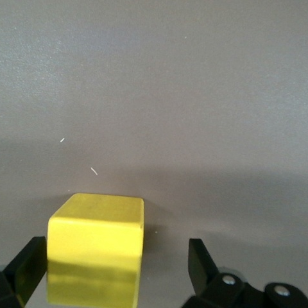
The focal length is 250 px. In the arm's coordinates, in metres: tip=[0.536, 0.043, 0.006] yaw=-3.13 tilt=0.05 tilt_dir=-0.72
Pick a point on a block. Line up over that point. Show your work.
Block: pixel (97, 246)
Where the gripper would land: (119, 245)
Offset right in the image ≈ -0.008 m
Offset up in the image ≈ 0.016 m
Image right, in the arm's axes = (cos(yaw), sin(yaw)) = (cos(-3.13), sin(-3.13)) = (-1.000, -0.012)
Image up, in the arm's axes = (-sin(yaw), cos(yaw)) = (0.012, -1.000)
Move = offset right × image right + offset up × image up = -0.008 × (-1.000, -0.012) + 0.016 × (0.012, -1.000) = (0.008, -0.016) m
Goal = tip + move = (0.536, 0.043) + (0.008, -0.016) = (0.544, 0.027) m
Distance to move = √(0.008² + (-0.016)²) = 0.018 m
Lined up before the move (within 0.02 m)? 0.018 < 0.02, so yes
